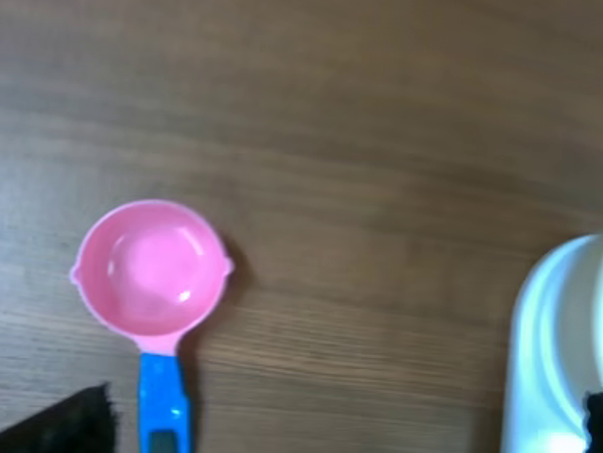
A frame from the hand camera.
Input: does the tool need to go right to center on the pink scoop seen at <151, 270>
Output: No
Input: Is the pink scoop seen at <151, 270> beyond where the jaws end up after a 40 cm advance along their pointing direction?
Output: No
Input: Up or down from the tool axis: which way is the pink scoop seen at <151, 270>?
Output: Down
